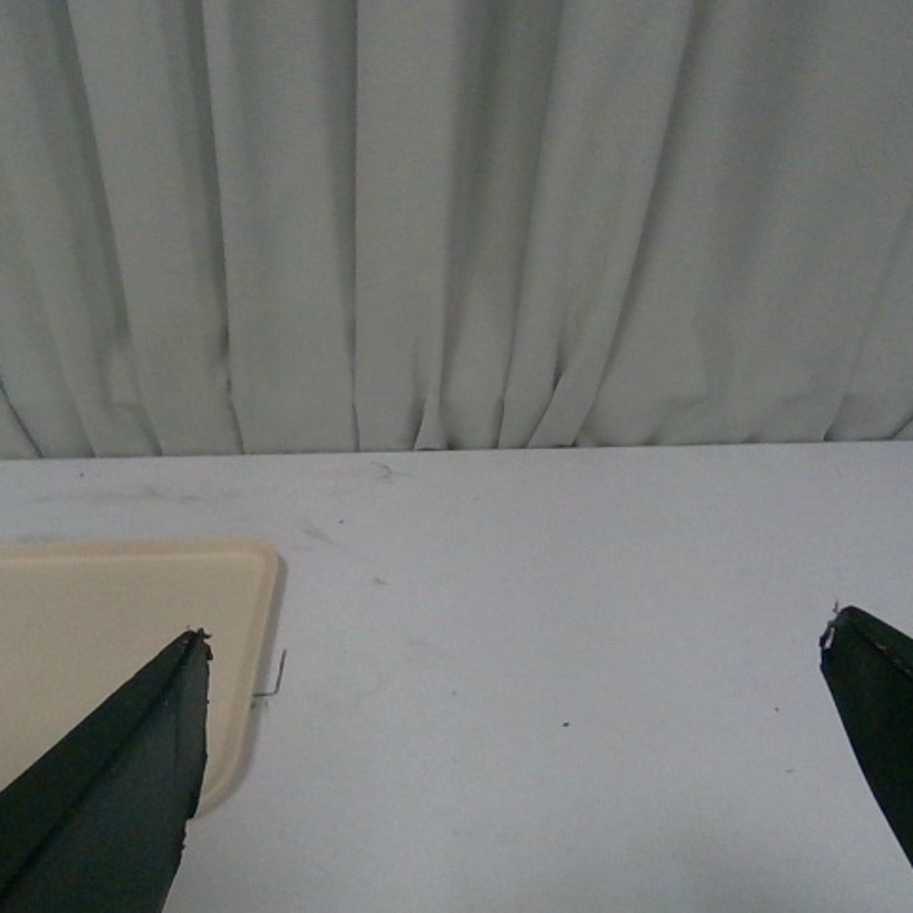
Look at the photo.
**How close are the fingertips to the plate @ x=27, y=666, distance-wise?**
439 mm

